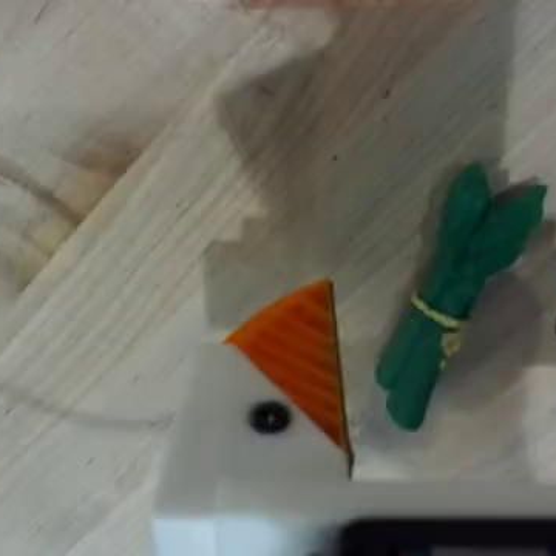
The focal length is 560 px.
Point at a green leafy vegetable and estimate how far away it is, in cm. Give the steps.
Location: (456, 294)
Endpoints: (384, 390), (500, 193)
Size in the image = sqrt((500 - 384)^2 + (390 - 193)^2) = 229 px
True size ≈ 8.7 cm
Distance = focal length * true size / size in the image = 560 * 8.7 / 229 = 21.3 cm
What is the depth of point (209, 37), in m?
0.18
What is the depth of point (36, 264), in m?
0.20
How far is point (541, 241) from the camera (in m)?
0.22
